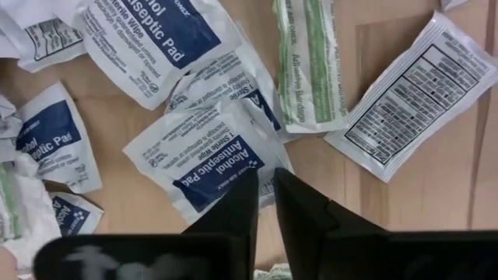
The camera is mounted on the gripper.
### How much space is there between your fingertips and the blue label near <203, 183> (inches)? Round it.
roughly 1 inch

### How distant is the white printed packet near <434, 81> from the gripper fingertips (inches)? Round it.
roughly 3 inches

